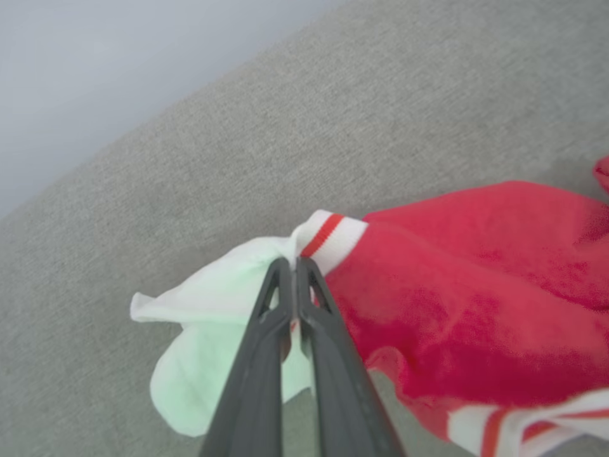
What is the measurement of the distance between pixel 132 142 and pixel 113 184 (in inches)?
1.35

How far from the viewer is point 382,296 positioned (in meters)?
0.118

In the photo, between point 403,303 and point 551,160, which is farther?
point 551,160

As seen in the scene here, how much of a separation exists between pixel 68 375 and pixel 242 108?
199 mm

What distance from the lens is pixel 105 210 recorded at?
20.6 cm

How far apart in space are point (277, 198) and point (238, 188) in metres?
0.027

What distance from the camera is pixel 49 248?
0.668 ft

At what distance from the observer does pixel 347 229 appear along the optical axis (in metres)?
0.121

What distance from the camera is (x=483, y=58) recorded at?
0.650ft

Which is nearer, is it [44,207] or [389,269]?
[389,269]

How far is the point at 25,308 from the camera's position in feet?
0.633

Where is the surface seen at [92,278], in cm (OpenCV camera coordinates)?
(-13.4, 3.2, 19.3)

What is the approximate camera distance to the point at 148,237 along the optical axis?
0.644ft

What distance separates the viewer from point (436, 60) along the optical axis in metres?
0.204

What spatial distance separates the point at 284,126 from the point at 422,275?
137mm

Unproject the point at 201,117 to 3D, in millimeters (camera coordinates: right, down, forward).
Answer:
(-74, -79, 218)

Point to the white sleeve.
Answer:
[195, 304]

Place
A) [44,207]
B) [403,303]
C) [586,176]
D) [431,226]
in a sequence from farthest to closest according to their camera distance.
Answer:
1. [44,207]
2. [586,176]
3. [431,226]
4. [403,303]
